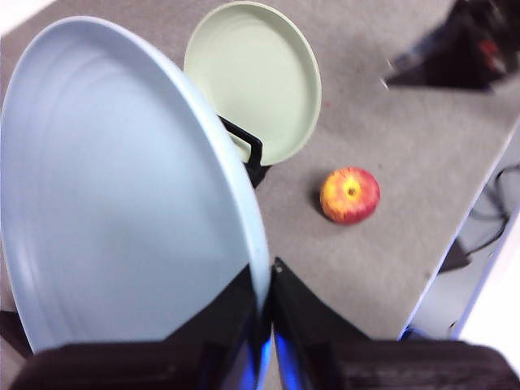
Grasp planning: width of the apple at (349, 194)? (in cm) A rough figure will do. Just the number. 7
